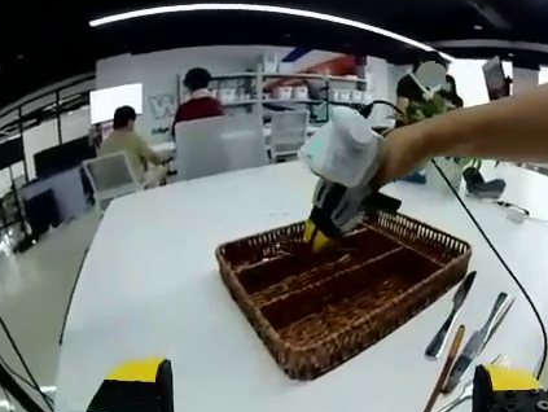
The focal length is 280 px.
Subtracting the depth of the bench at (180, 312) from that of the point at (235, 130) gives 92 cm.
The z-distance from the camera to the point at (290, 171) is 112 cm.
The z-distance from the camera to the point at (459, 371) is 20 cm.
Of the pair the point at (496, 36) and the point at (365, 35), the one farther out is the point at (365, 35).
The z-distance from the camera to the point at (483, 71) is 161 cm.
